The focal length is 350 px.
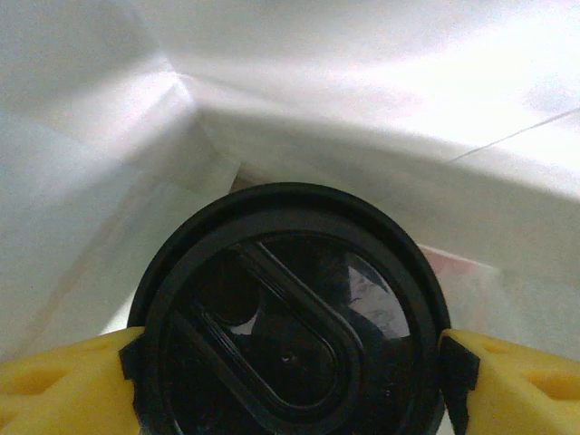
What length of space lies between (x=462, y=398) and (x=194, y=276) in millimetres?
71

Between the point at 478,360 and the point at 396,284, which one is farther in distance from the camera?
the point at 396,284

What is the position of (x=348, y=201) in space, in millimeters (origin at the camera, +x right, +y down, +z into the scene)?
(16, -4, 100)

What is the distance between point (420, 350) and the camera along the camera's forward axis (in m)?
0.092

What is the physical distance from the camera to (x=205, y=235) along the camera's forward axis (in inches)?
4.06

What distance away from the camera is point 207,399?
9.1 centimetres

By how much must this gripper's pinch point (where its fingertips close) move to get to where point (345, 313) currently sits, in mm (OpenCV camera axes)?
(14, -9, 1)

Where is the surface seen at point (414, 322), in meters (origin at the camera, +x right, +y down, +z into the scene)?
(0.033, 0.028, 0.093)

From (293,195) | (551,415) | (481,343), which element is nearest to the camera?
(551,415)

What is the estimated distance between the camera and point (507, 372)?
66 millimetres

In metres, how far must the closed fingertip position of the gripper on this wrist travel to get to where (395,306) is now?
0.029

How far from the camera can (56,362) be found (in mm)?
71

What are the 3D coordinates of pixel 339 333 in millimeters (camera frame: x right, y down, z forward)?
(13, 30, 91)

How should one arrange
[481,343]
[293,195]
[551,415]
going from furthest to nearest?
1. [293,195]
2. [481,343]
3. [551,415]

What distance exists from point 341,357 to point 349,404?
0.041 ft

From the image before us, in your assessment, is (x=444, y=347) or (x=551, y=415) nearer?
(x=551, y=415)

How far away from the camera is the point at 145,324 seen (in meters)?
0.090

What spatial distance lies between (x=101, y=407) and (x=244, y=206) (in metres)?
0.057

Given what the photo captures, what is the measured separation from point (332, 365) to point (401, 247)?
38 millimetres

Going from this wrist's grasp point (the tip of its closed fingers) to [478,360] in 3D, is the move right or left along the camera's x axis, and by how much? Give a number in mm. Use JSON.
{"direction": "right", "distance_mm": 38}

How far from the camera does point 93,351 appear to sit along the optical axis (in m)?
0.075

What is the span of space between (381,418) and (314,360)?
0.023 m

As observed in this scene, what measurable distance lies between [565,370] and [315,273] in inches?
2.20

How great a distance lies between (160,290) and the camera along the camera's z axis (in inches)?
3.59

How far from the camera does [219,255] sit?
0.094 m

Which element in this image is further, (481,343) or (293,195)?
(293,195)
